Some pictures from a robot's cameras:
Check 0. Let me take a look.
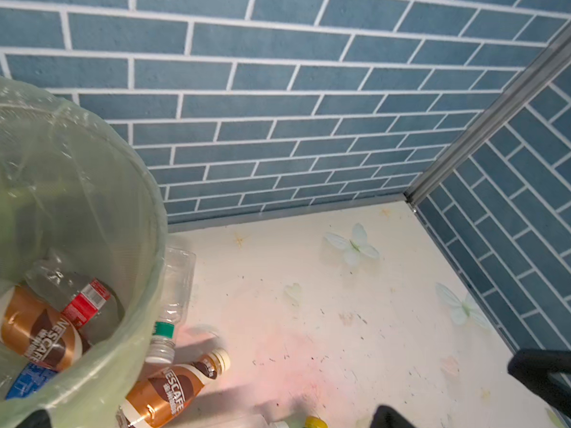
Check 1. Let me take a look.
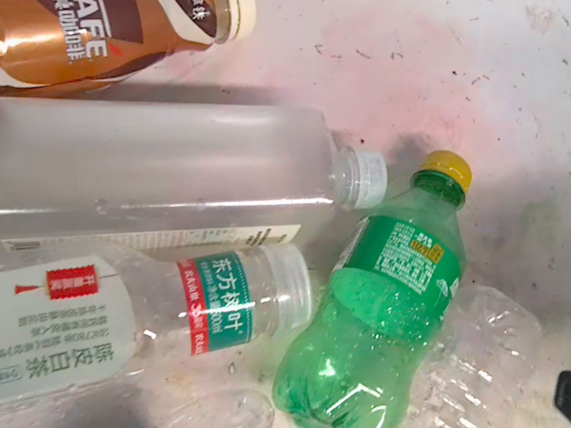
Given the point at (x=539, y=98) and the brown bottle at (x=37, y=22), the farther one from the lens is the point at (x=539, y=98).
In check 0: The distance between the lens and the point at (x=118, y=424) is 0.367 metres.
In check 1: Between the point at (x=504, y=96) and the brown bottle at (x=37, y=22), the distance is 0.300 metres.
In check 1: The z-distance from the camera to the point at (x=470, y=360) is 0.307 metres.
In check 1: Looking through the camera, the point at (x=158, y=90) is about 0.311 metres away.
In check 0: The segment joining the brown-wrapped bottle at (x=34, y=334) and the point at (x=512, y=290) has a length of 0.874 metres.
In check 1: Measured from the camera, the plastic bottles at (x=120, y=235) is 0.237 metres away.
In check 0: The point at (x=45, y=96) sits 0.258 metres from the camera.
